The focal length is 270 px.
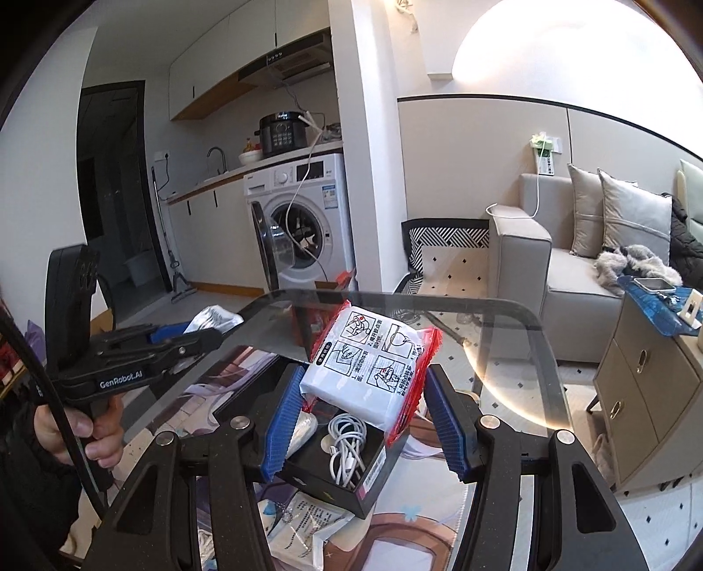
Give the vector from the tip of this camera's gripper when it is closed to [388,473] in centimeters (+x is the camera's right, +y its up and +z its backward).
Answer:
(2.4, -13.3, -10.3)

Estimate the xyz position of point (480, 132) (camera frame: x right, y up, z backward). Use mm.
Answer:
(655, 974, -1197)

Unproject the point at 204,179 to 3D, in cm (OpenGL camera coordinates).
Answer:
(-156.4, 121.9, -209.6)

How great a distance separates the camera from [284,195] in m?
1.224

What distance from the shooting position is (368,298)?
64.1 centimetres

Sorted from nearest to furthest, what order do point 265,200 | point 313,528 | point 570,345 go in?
point 313,528 → point 570,345 → point 265,200

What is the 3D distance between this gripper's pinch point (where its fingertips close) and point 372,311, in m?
0.482

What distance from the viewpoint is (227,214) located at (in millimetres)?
1584

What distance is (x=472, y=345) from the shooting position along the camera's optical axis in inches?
17.46

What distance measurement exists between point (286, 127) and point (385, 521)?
1.582 metres

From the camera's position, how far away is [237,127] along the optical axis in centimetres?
177.3

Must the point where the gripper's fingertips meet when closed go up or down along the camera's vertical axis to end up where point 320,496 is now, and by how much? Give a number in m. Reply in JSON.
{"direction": "down", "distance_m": 0.145}

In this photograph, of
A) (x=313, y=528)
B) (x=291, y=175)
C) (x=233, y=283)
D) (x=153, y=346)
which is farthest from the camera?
(x=233, y=283)

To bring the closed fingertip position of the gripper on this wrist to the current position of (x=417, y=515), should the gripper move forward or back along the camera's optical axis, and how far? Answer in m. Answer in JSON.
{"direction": "forward", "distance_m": 0.064}

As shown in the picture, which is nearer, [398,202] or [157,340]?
[157,340]

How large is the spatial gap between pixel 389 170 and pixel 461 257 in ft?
2.284

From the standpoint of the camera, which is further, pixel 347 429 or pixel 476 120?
pixel 476 120

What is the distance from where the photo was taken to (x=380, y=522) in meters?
0.192

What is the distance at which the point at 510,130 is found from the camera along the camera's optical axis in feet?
3.647

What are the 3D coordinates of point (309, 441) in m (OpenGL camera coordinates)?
(-0.063, -0.161, -0.284)

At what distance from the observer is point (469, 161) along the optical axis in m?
1.311

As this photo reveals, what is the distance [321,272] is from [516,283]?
901 mm

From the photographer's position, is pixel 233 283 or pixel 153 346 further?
pixel 233 283

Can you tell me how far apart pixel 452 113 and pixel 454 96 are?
4.49 inches

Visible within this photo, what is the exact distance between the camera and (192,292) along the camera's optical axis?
6.939ft

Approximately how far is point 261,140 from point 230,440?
1.627 meters

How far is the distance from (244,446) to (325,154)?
4.278ft
